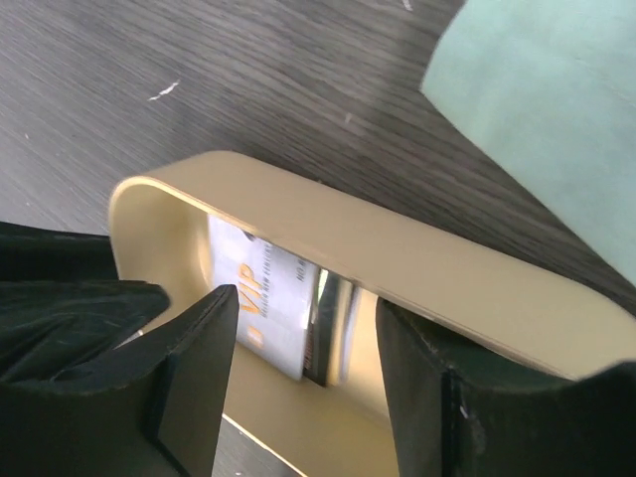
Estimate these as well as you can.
Q: Is the tan tray seen at (524, 310) further left than the gripper is? Format: JSON
A: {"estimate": false}
Q: How far away from the viewer does the tan tray seen at (524, 310) sit? [inches] Format: JSON
A: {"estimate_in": 3.9}
